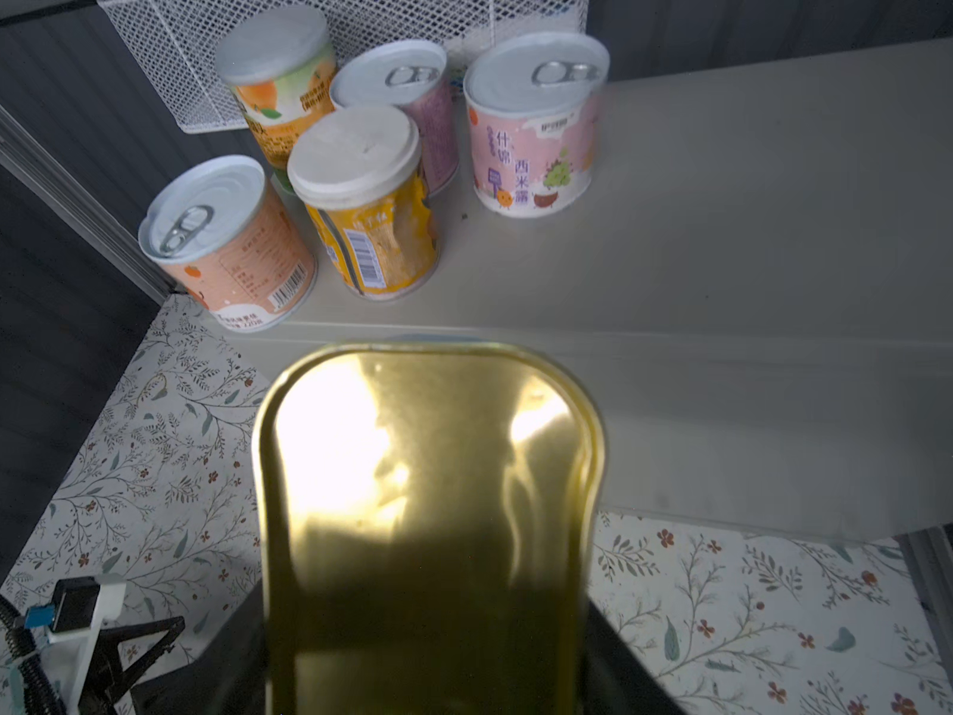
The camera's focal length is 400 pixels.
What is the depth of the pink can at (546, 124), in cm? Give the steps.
Real size ≈ 6.9 cm
Endpoints: (467, 113), (595, 132)
Size in pixels = √((595 − 467)² + (132 − 113)²) = 129 px
Depth = focal length × real size ÷ size in pixels = 400 × 6.9 ÷ 129 = 21.4 cm
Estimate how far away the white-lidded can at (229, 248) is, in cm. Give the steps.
Real size ≈ 6.6 cm
Endpoints: (175, 279), (287, 215)
Size in pixels = √((287 − 175)² + (279 − 215)²) = 129 px
Depth = focal length × real size ÷ size in pixels = 400 × 6.6 ÷ 129 = 20.5 cm
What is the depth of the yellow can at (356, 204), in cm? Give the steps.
Real size ≈ 5.9 cm
Endpoints: (309, 213), (427, 193)
Size in pixels = √((427 − 309)² + (213 − 193)²) = 120 px
Depth = focal length × real size ÷ size in pixels = 400 × 5.9 ÷ 120 = 19.7 cm
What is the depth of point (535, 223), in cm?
24.2
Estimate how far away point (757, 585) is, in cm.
40.5
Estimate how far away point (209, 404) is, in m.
0.676
